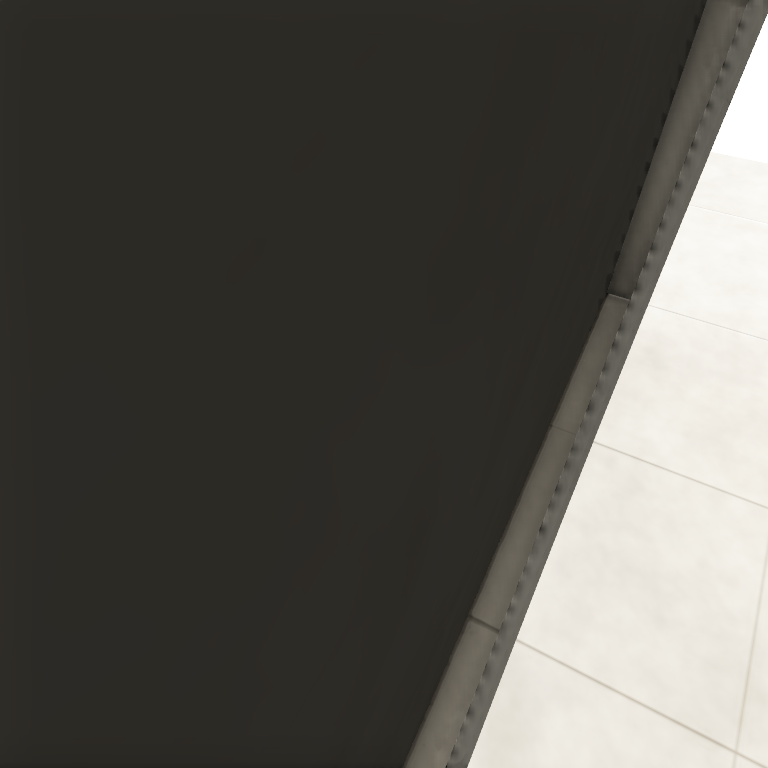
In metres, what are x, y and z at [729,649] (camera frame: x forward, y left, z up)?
(1.314, -0.782, -0.601)

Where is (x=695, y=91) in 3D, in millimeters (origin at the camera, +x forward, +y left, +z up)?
(1423, -763, 717)

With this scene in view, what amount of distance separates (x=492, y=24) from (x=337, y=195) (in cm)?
11.1

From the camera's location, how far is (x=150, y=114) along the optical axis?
9.5 cm

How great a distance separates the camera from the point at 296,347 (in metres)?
0.167

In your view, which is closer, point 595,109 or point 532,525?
point 595,109

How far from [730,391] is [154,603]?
1.920m

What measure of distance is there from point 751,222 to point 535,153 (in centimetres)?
228.0

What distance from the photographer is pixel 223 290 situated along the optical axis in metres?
0.128

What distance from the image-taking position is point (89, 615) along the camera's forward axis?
4.96 inches

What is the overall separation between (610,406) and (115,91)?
1785mm

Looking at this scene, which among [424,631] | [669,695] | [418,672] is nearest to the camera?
[424,631]

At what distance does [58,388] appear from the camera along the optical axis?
9.8 cm

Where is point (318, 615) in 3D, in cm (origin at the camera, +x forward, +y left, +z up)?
(28.1, 3.2, -11.2)

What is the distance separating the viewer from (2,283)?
8.3 centimetres

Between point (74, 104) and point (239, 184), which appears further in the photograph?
point (239, 184)

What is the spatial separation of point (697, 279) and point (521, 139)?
1997mm

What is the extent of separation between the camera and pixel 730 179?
233.1 centimetres

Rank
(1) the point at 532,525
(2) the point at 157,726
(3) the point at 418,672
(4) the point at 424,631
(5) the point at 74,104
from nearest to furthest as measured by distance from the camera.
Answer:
(5) the point at 74,104
(2) the point at 157,726
(4) the point at 424,631
(3) the point at 418,672
(1) the point at 532,525

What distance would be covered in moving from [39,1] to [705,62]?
1.680 m

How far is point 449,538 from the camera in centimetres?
60.9

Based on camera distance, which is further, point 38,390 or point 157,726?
point 157,726

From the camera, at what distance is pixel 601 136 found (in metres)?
0.565
